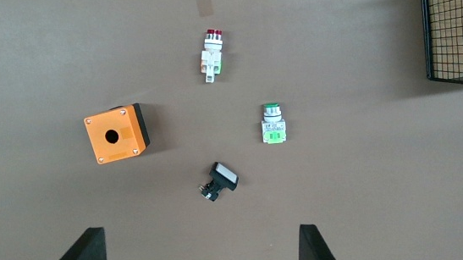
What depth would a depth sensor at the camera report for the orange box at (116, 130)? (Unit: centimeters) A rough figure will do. 50 cm
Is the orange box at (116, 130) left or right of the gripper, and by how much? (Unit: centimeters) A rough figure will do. 16 cm to the left
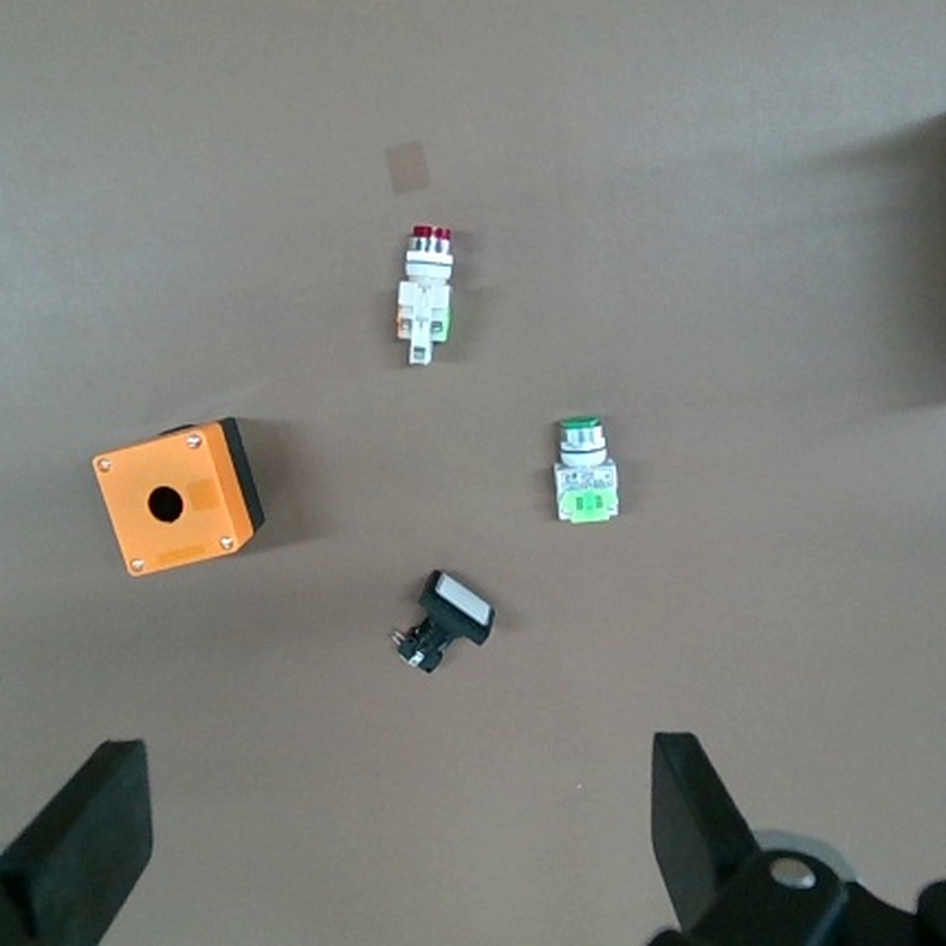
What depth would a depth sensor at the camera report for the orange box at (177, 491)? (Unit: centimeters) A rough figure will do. 50 cm
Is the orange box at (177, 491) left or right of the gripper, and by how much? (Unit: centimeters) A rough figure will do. 16 cm to the left
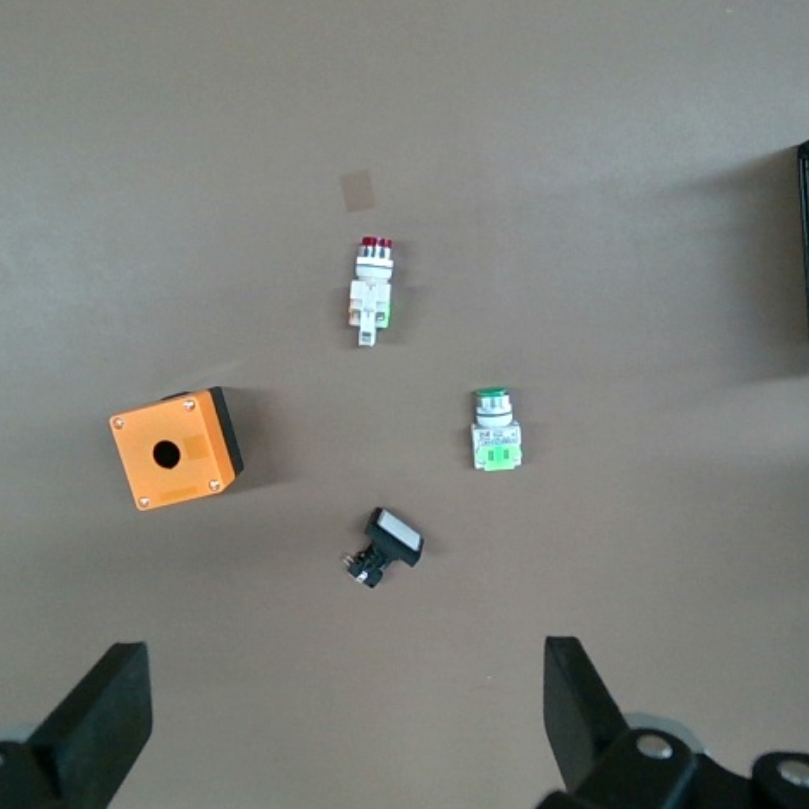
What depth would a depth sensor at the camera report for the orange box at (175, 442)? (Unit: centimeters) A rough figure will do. 50 cm
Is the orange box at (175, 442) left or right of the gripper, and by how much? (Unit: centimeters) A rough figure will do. 15 cm to the left
